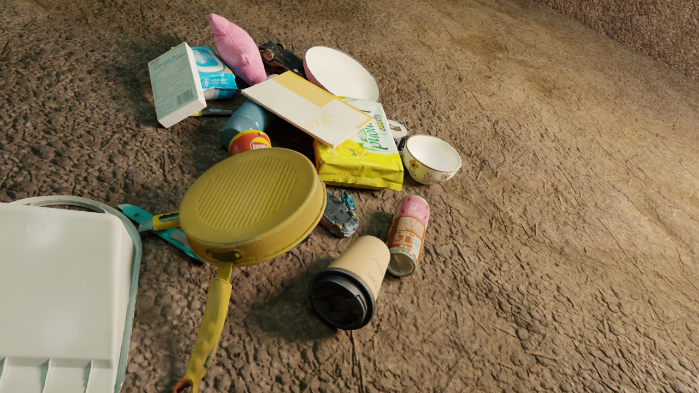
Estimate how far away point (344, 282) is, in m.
0.639
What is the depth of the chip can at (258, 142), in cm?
77.6
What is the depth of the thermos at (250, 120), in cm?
93.1
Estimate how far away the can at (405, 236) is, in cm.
80.3
